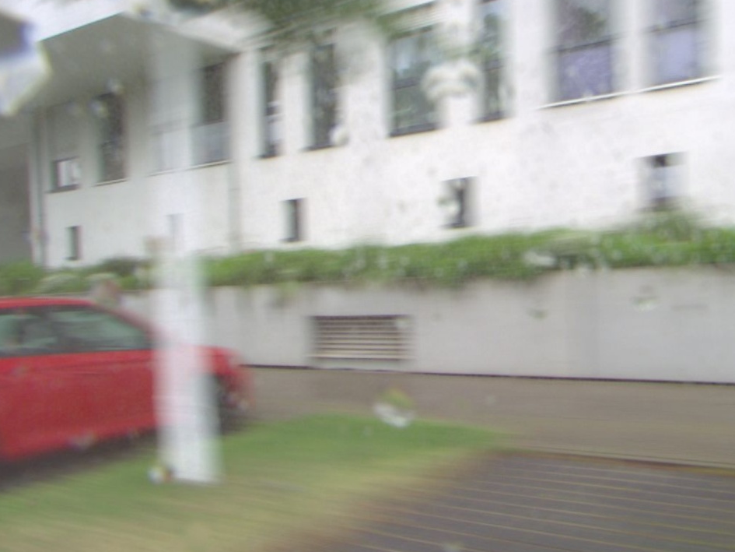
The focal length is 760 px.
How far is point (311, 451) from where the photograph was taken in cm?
619

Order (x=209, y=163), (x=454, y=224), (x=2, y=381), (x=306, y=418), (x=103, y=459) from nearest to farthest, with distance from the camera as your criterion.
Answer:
(x=2, y=381), (x=103, y=459), (x=306, y=418), (x=454, y=224), (x=209, y=163)

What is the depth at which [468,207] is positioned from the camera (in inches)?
574

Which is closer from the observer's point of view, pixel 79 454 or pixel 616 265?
pixel 79 454

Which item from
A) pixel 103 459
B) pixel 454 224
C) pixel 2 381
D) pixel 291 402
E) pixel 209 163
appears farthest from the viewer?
pixel 209 163

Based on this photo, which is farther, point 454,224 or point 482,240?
point 454,224

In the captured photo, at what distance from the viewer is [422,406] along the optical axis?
8.71 metres

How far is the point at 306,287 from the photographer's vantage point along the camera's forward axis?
1280 centimetres

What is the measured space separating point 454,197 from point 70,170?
12.7m

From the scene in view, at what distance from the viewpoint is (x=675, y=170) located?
39.6ft

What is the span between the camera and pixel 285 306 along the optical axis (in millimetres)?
13073

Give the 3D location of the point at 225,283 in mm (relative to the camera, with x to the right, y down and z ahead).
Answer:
(-2484, 146, 14072)

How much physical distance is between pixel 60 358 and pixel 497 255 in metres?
5.94

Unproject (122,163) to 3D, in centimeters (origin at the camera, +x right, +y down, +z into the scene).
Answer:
(-640, -281, 2150)

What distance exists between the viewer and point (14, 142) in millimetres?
24163

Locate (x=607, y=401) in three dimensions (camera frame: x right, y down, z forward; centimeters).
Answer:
(265, 133, 813)

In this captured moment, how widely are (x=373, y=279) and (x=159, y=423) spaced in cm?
491

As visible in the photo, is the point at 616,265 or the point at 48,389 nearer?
the point at 48,389

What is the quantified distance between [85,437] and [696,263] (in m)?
6.83

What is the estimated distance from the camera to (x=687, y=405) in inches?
299

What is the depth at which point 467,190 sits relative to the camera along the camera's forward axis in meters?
14.6

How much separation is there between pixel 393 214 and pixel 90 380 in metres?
9.34

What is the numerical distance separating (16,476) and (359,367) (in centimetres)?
616
